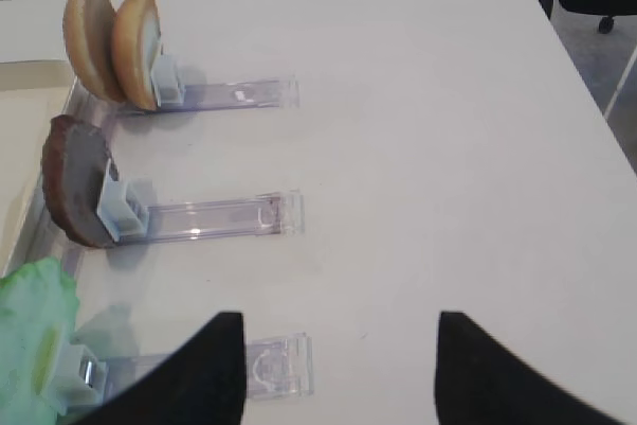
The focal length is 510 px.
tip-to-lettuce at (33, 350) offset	16 centimetres left; 9 centimetres down; 13 centimetres forward
